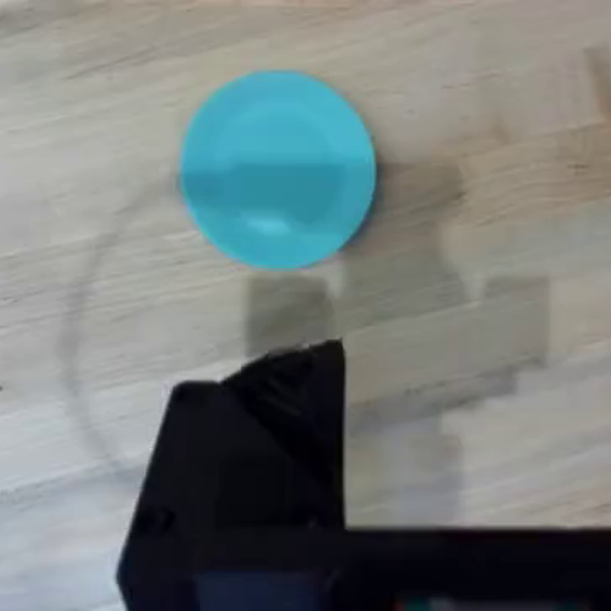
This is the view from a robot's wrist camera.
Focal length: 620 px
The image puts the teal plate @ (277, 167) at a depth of 37.1 centimetres.
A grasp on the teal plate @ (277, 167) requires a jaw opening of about 11.7 centimetres.
